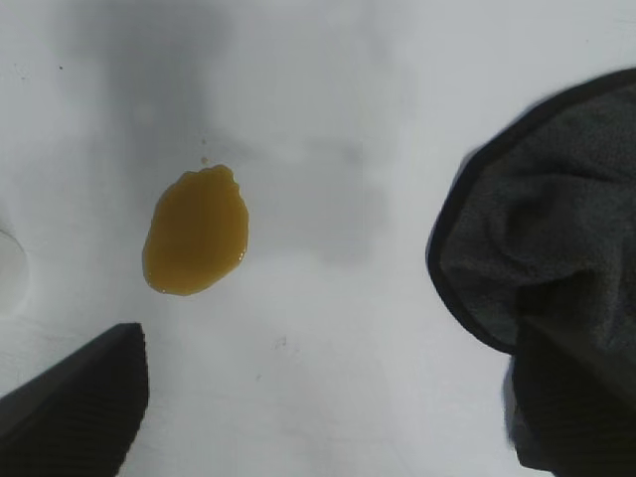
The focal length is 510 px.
Looking at the spot at pixel x=499, y=248 and the spot at pixel x=152, y=345, the one further back is the spot at pixel x=152, y=345.
Measured from the camera, the spot at pixel x=355, y=347 is 26.6 cm away.
The estimated depth of the spot at pixel x=317, y=166 from the camera is 26.7 cm.
